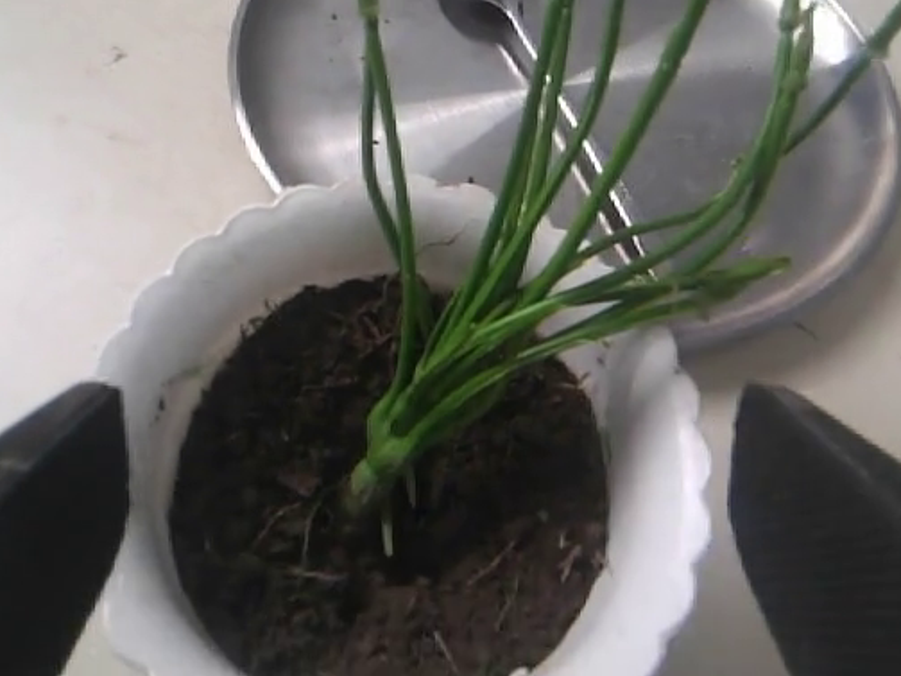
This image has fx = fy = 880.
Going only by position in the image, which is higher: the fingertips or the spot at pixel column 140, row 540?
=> the fingertips
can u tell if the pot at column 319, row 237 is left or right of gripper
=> left
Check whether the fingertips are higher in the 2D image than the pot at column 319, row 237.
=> no
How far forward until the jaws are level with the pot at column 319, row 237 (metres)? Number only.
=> 0.091
